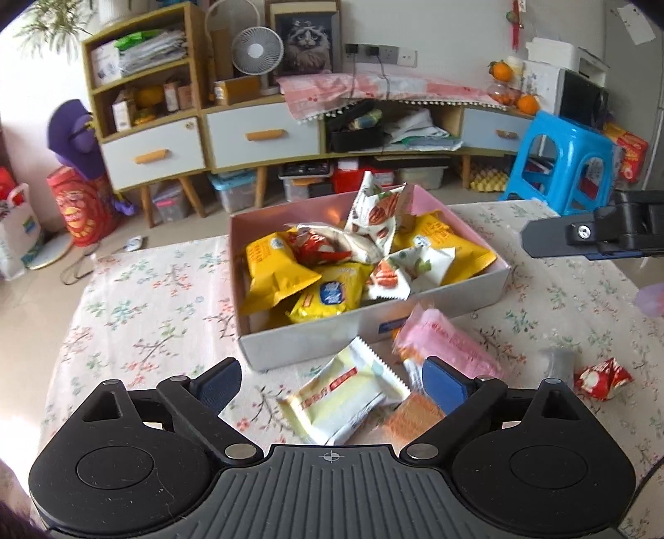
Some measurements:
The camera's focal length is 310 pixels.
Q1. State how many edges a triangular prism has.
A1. Nine edges

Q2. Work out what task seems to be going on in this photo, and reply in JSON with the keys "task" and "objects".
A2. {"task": "sorting wrapped snacks between a box and the table", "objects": ["snack packets", "open box"]}

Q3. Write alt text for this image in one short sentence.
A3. A gripper faces a table with an open pink box of colourful snack packets, with a cluttered room behind.

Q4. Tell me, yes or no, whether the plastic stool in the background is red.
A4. No, it's blue.

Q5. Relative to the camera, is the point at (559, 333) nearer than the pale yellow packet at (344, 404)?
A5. nope

